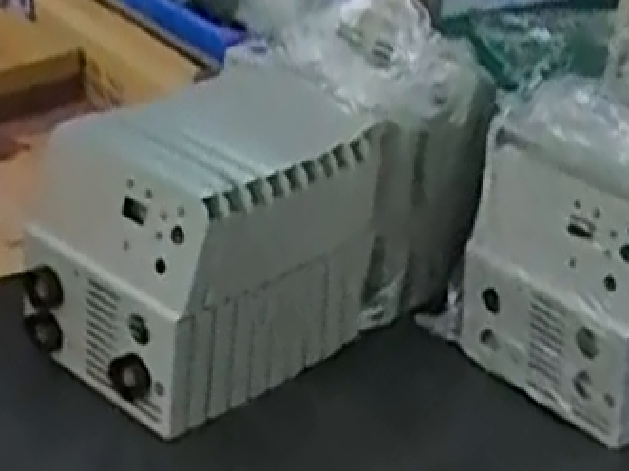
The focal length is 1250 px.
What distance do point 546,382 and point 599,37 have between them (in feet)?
0.851

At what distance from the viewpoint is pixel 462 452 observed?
2.738 ft

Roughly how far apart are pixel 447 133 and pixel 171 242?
247mm

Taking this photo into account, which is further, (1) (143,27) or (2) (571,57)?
(1) (143,27)

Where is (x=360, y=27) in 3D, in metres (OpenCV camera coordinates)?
(0.036, -0.163, 0.990)

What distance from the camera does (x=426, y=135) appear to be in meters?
0.912

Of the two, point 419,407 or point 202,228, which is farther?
point 419,407

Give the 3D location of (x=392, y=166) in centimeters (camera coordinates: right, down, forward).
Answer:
(5.6, -5.0, 90.8)

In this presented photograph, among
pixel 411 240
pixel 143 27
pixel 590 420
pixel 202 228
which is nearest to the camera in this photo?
pixel 202 228

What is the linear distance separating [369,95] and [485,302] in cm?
17.3

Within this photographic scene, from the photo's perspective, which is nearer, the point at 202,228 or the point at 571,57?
the point at 202,228

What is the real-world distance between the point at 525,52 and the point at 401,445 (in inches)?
11.60

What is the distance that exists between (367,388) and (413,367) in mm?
48

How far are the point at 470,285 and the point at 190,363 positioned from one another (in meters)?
0.234

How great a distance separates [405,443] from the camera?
843 millimetres

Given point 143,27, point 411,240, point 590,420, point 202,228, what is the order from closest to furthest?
1. point 202,228
2. point 590,420
3. point 411,240
4. point 143,27

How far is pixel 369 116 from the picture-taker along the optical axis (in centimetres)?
86.8

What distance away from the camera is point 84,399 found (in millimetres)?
865

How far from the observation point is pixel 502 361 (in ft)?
3.061

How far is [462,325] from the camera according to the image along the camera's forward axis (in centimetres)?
93.8

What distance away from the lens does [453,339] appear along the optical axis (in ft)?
3.130

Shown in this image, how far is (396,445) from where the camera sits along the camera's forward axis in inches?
33.20

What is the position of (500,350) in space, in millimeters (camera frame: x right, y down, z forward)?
(138, 85, 924)
